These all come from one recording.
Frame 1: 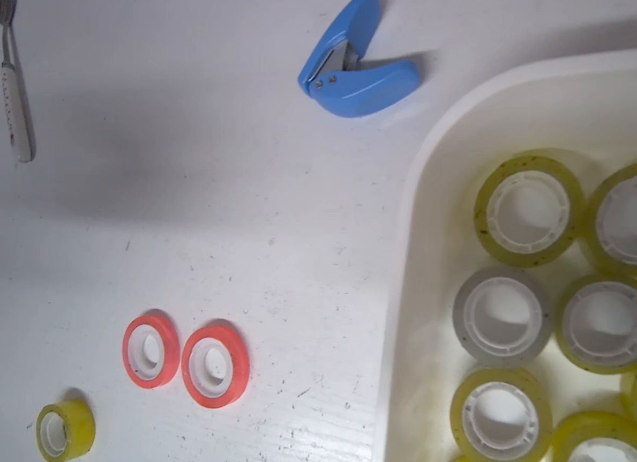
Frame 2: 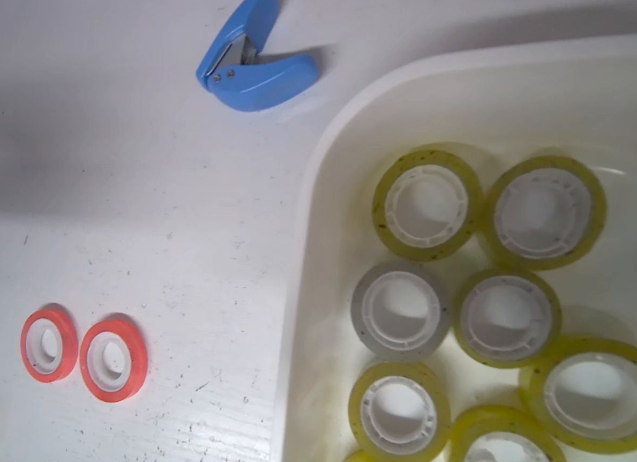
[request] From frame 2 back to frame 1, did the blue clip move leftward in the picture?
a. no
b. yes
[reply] a. no
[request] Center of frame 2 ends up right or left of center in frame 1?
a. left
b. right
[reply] b. right
